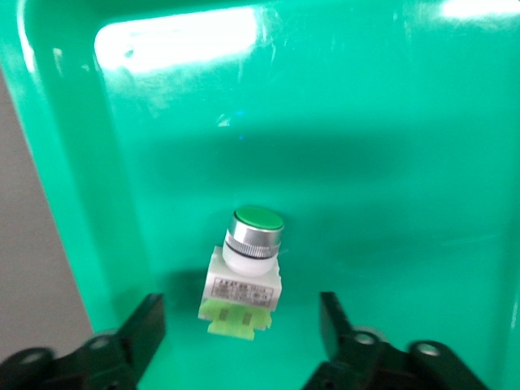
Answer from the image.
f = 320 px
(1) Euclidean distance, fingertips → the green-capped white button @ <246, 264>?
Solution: about 1.4 inches
